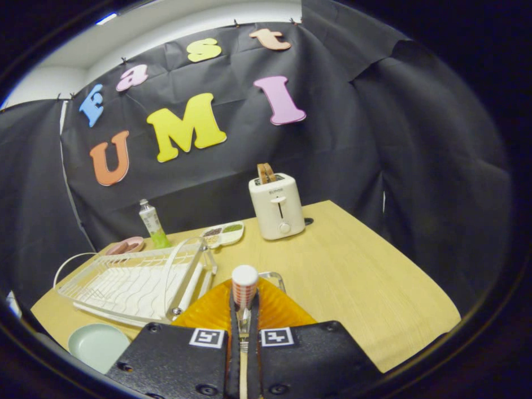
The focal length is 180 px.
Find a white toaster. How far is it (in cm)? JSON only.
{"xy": [274, 195], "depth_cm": 45.8}
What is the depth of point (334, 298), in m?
0.225
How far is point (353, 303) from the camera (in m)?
0.196
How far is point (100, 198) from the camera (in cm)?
83.5
